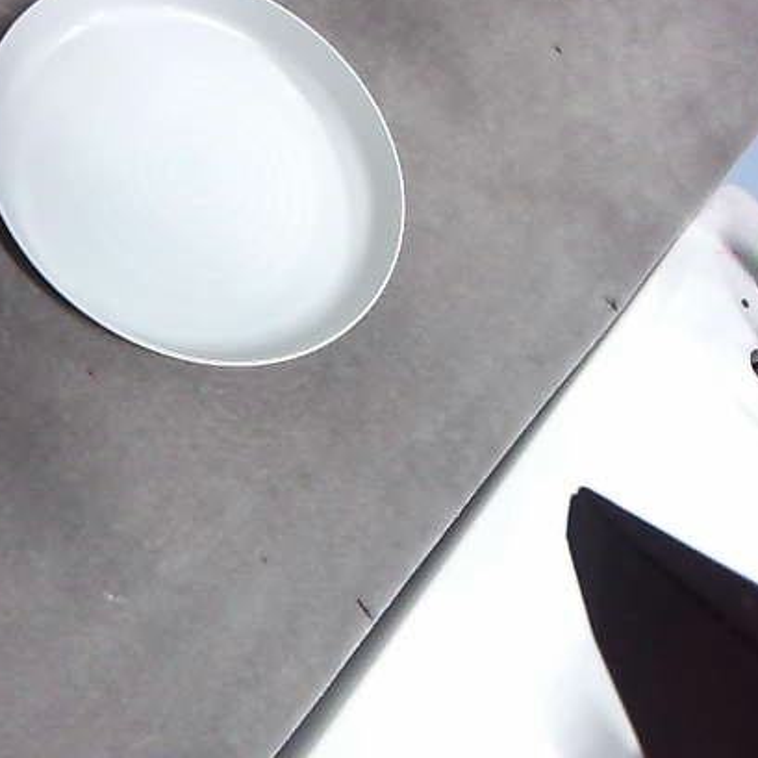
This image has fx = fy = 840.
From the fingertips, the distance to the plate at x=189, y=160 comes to 26 cm.
